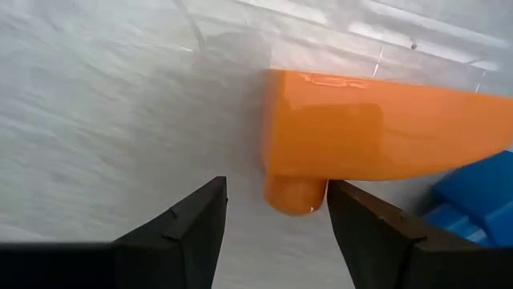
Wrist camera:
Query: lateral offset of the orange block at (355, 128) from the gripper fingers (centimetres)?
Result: right: 2.5
